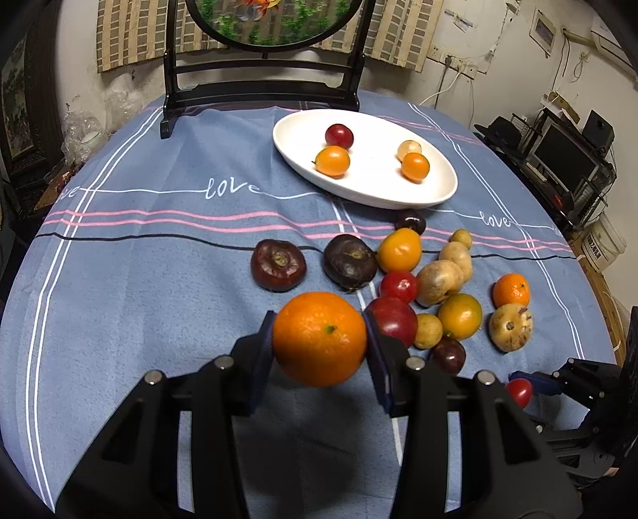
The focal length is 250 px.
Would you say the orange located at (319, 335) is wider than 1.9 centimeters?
yes

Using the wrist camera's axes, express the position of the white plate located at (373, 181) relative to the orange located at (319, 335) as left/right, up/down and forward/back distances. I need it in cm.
6.8 centimeters right, 12.2 centimeters up, 19.8 centimeters forward

